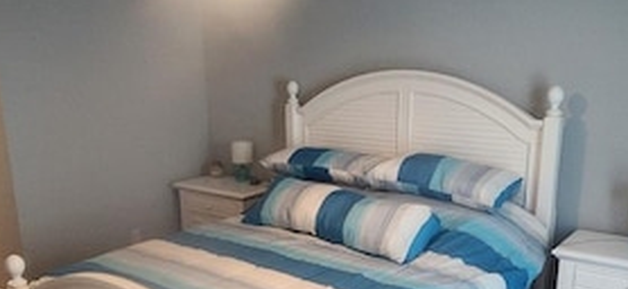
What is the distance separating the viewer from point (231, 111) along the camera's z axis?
4.52 meters

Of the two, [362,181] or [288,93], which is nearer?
[362,181]

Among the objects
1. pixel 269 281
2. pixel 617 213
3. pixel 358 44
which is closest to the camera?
pixel 269 281

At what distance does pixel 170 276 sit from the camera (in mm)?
2475

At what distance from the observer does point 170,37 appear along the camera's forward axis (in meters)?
4.35

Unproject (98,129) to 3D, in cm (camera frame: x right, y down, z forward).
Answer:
(-139, -8, 395)

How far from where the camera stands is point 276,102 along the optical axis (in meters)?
4.26

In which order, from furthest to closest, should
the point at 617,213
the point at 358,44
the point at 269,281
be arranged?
1. the point at 358,44
2. the point at 617,213
3. the point at 269,281

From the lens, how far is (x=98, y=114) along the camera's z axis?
3948 millimetres

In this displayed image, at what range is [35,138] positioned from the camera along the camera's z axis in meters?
3.62

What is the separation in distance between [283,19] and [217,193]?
124 cm

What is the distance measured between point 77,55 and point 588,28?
2917 millimetres

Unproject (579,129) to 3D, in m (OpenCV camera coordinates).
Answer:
(1.35, -0.07, 3.05)

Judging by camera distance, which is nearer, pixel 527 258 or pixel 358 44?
pixel 527 258

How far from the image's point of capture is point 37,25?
3618mm

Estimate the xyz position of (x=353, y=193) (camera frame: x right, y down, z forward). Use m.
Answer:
(0.21, 0.26, 3.08)

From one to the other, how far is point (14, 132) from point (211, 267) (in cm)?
170

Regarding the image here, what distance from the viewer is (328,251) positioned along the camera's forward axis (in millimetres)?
2784

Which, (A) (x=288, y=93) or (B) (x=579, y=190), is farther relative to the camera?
(A) (x=288, y=93)

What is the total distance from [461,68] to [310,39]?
3.54 feet

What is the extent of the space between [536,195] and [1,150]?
3030mm

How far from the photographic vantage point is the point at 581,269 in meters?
2.67

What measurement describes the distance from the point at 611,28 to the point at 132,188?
3.08 m
